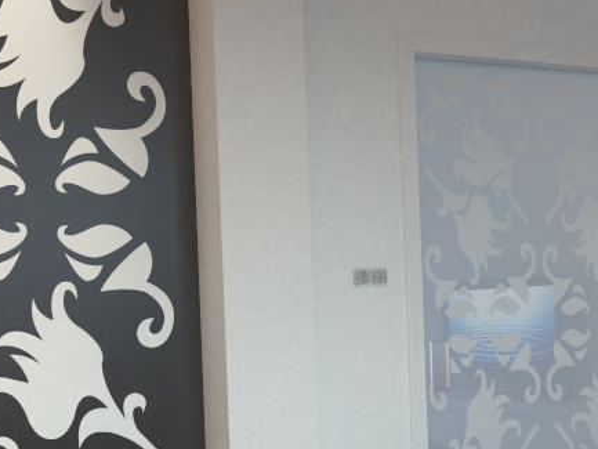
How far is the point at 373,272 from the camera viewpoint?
5228 mm

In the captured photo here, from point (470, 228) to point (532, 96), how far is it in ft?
2.43

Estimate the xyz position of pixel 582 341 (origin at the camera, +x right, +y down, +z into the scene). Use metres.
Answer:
(1.36, 0.57, 5.97)

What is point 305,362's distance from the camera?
4793mm

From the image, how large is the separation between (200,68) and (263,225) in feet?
2.15

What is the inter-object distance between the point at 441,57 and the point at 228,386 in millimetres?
1893

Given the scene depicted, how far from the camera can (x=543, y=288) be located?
5864mm

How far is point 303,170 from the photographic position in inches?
191

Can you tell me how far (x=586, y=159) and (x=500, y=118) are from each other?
0.56 metres

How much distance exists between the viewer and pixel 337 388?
5.10 m

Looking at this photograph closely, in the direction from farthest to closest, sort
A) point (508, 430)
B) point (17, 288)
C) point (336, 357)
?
1. point (508, 430)
2. point (336, 357)
3. point (17, 288)

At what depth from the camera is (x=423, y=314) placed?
534 cm

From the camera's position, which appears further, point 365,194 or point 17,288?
point 365,194

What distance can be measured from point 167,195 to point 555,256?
6.88 ft

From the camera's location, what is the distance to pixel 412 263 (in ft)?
17.5

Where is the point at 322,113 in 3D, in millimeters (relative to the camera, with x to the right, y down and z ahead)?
(95, -455, 5174)

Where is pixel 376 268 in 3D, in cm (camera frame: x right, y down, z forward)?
(33, 19, 524)

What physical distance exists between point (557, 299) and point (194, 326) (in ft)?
6.53

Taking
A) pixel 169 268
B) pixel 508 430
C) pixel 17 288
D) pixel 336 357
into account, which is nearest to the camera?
pixel 17 288

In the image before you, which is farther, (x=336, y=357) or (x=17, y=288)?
(x=336, y=357)

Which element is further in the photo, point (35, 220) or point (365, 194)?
point (365, 194)

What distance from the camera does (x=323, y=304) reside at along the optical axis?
510 cm

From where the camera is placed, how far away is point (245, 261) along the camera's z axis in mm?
4688
